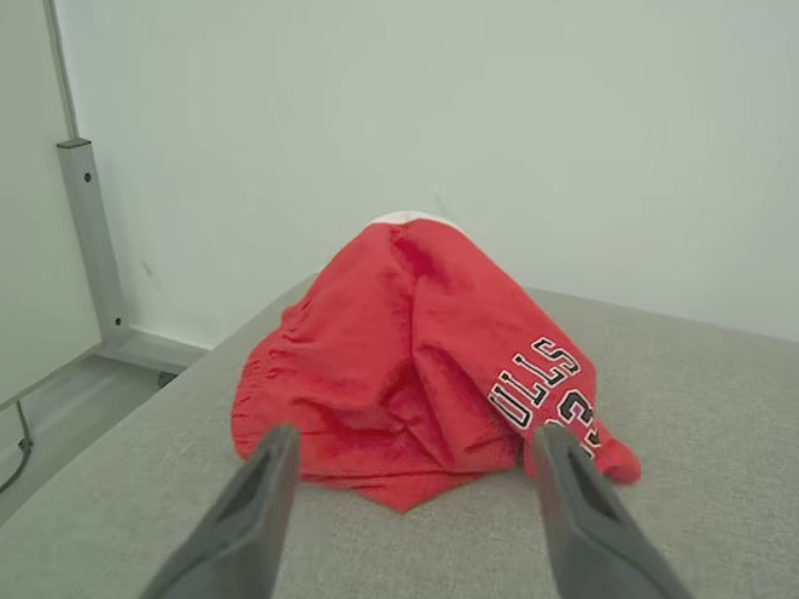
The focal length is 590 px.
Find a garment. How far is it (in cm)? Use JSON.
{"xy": [417, 364], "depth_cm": 28.9}
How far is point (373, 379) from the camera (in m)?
0.285
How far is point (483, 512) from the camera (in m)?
0.295
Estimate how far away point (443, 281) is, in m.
0.305
